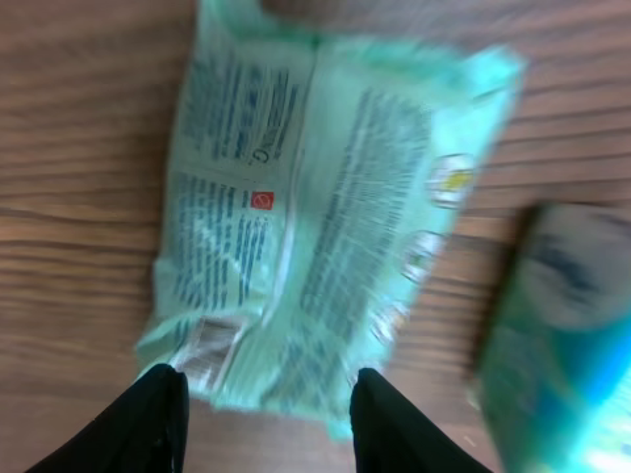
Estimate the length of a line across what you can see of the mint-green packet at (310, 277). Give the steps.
Physical size ≈ 12.2 cm
Edges: (282, 413), (361, 37)
Apparent size = √((361 - 282)² + (413 - 37)²) = 384 px
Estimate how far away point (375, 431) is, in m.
0.078
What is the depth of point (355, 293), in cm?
13.2
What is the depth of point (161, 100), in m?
0.123
